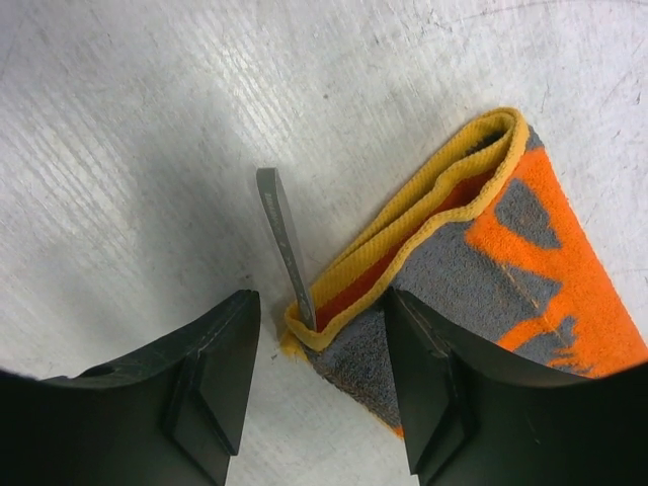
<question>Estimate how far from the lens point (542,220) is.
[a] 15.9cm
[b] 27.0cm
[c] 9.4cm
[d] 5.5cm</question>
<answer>a</answer>
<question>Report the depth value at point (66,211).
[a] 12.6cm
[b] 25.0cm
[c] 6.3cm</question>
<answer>a</answer>
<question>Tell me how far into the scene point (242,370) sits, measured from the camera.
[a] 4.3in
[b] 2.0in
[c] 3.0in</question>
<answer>a</answer>
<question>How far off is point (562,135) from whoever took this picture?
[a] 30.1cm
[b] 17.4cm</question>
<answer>b</answer>
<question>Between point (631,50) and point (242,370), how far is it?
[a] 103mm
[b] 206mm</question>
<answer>b</answer>
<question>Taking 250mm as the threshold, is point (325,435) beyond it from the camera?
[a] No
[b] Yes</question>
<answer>a</answer>
